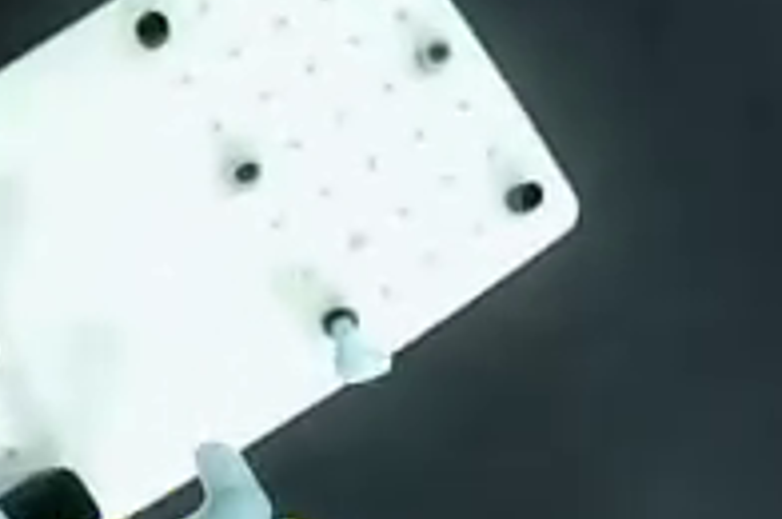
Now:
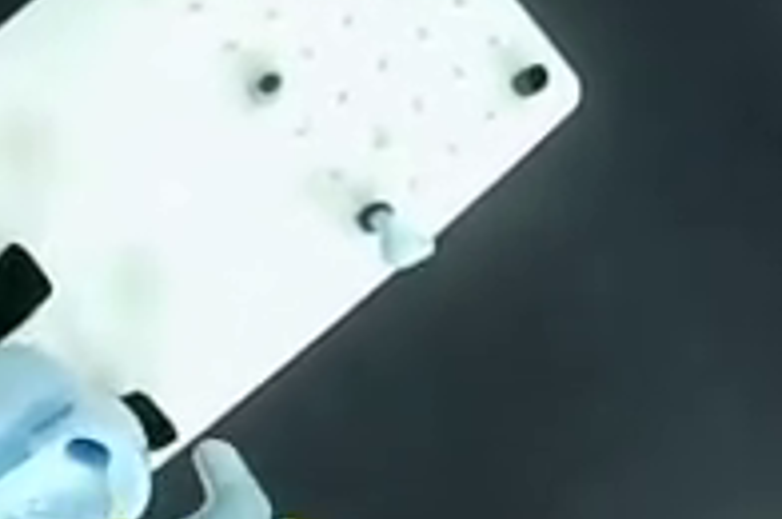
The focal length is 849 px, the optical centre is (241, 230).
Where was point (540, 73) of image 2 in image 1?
[536, 191]
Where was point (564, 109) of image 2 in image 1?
[557, 231]
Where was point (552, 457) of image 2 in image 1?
out of view
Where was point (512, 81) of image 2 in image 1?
[505, 196]
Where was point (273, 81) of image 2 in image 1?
[252, 170]
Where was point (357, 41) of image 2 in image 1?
[348, 137]
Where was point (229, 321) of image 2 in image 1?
[178, 407]
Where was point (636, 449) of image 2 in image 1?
out of view
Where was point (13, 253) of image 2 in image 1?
out of view
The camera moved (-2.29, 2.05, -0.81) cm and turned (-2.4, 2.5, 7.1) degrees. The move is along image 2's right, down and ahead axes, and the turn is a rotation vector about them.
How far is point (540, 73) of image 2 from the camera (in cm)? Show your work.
Match in image 1: (536, 191)
Lens distortion: too large to triangulate
Depth by eye ≈ 29.8 cm
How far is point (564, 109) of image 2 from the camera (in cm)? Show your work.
Match in image 1: (557, 231)
Lens distortion: too large to triangulate
Depth by eye ≈ 31.0 cm
